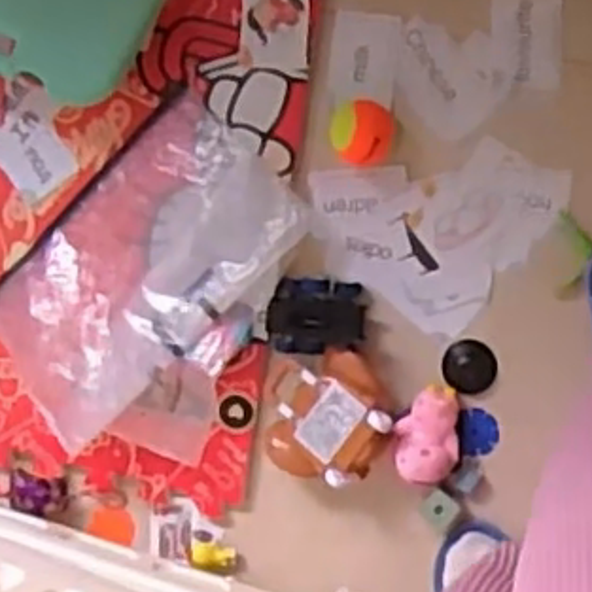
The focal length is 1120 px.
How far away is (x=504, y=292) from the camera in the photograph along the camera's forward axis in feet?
3.734

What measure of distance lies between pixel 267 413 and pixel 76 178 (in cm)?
31.8

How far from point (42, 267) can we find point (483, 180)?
18.58 inches

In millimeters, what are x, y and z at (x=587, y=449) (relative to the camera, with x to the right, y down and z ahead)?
(268, 141, 1024)

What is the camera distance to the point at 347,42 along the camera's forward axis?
3.699ft

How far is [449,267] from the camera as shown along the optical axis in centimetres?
114.4

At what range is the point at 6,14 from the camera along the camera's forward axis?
1122 mm

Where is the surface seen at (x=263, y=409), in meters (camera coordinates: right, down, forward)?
(-0.032, 0.118, 1.193)

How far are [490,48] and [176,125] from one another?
1.089 feet

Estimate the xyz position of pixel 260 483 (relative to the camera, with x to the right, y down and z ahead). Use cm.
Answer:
(-3.6, 19.4, 119.9)

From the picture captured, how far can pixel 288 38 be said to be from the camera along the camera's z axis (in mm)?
1137

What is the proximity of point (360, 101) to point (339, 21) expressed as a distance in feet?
0.294

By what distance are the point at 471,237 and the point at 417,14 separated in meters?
0.233

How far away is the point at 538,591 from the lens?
895 mm

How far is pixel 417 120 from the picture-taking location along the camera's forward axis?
44.73 inches

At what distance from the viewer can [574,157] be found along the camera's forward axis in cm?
110.8

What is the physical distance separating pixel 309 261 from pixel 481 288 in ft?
0.587

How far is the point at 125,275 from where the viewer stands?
1188 mm
